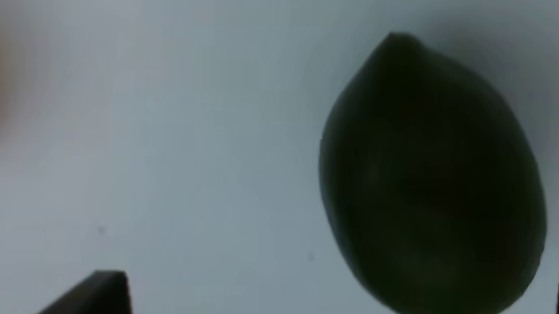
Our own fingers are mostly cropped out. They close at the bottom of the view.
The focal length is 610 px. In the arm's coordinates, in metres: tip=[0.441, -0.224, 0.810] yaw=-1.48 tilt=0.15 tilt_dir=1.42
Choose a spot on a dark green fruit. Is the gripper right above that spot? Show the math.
Dark green fruit: pixel (432, 194)
Where the gripper would land: (359, 213)
Offset right in the image ≈ 0.018 m
Offset up in the image ≈ 0.007 m
Image right, in the arm's axes = (cos(yaw), sin(yaw)) = (cos(-1.48), sin(-1.48)) = (0.091, -0.996)
Image up, in the arm's axes = (-sin(yaw), cos(yaw)) = (0.996, 0.091)
Move = offset right × image right + offset up × image up = 0.018 × (0.091, -0.996) + 0.007 × (0.996, 0.091) = (0.009, -0.017) m
New position = tip + move = (0.441, -0.224) + (0.009, -0.017) = (0.450, -0.241) m
Distance to move = √(0.009² + (-0.017)²) = 0.019 m
Lined up (within 0.02 m)? 0.019 < 0.02, so yes
